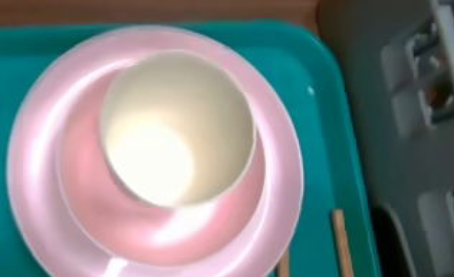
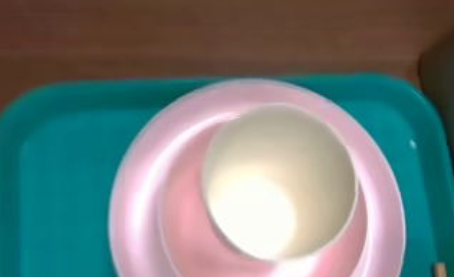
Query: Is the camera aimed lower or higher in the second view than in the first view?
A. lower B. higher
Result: B
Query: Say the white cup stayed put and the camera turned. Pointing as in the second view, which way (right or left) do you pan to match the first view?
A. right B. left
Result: A
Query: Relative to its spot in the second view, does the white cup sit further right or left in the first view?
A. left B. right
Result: A
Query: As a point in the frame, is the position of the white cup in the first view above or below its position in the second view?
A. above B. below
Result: A
